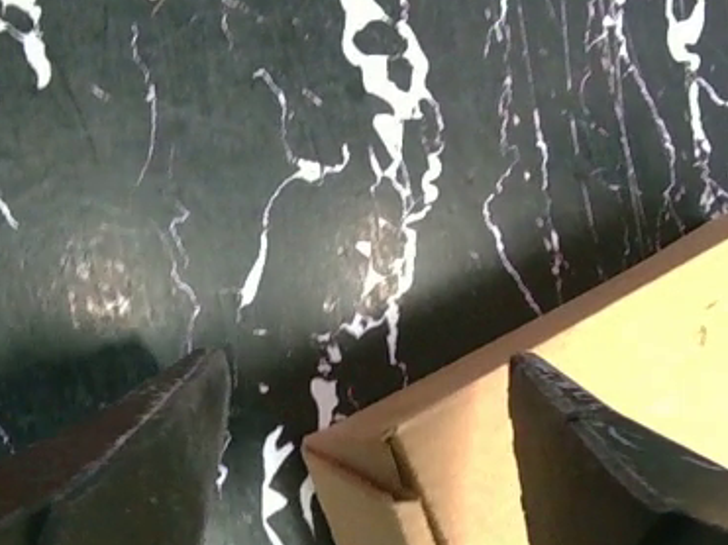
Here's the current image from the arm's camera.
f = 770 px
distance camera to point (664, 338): 0.187 m
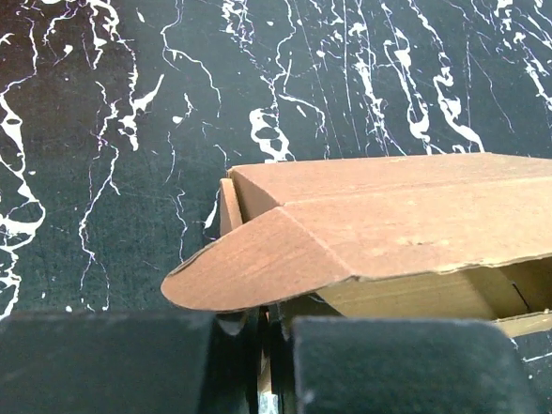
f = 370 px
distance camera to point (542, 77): 0.364 m
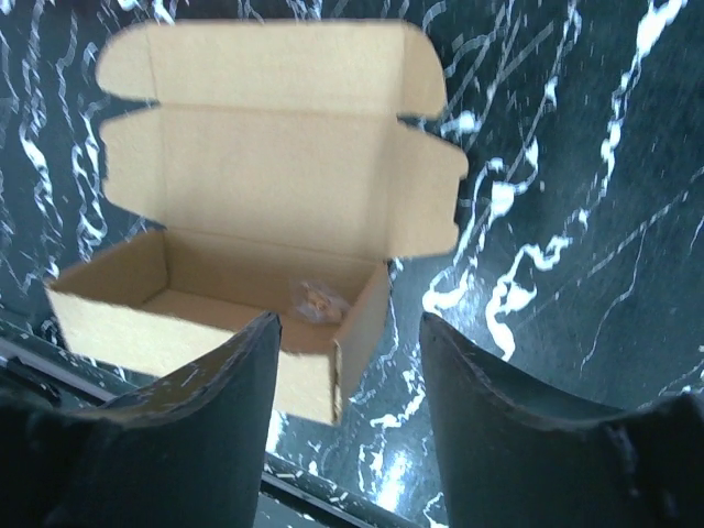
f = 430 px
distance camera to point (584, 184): 0.238 m
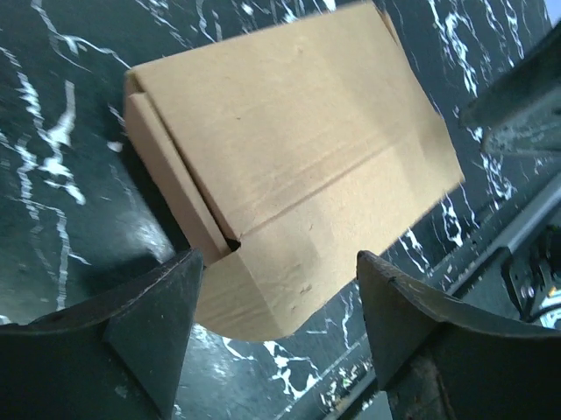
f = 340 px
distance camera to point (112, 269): 0.181 m
